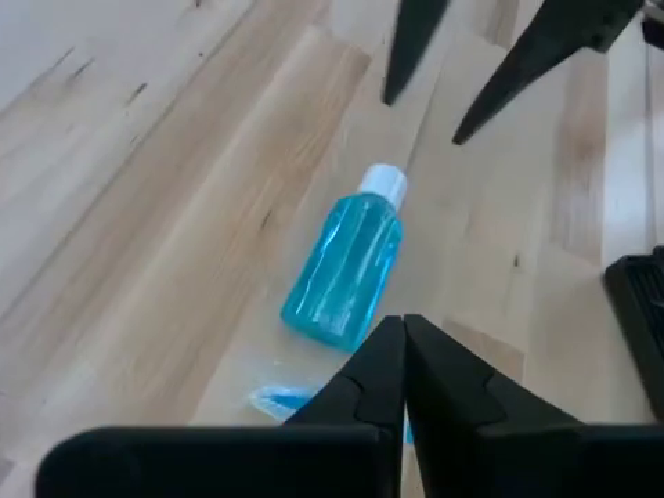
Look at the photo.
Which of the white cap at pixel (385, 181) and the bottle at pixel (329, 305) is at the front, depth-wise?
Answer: The bottle.
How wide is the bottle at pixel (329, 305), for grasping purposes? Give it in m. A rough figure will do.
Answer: 0.03 m.
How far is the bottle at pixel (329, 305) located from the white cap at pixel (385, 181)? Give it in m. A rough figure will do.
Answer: 0.07 m.
